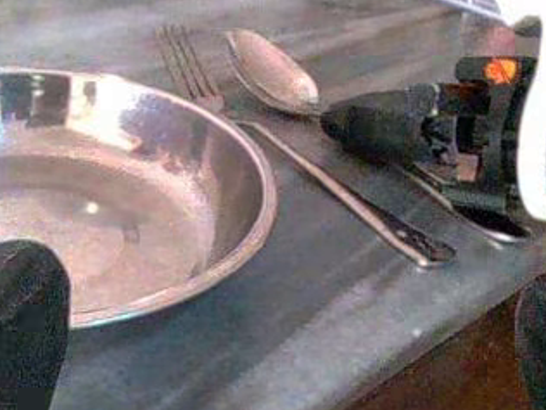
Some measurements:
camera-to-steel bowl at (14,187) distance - 25.0 cm
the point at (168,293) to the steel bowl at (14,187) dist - 9.9 cm
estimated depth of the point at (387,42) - 50.0 cm
